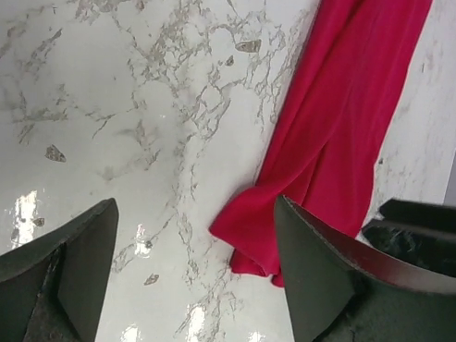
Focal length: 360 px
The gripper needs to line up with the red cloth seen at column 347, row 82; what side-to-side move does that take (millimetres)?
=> Right: 132 mm
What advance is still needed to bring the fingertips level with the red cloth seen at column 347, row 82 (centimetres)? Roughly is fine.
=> 17 cm
